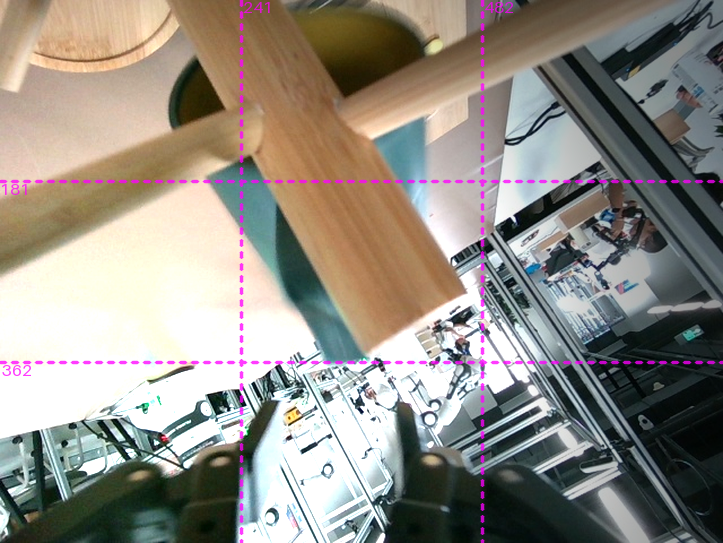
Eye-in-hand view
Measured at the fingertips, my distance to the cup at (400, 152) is 5 inches.
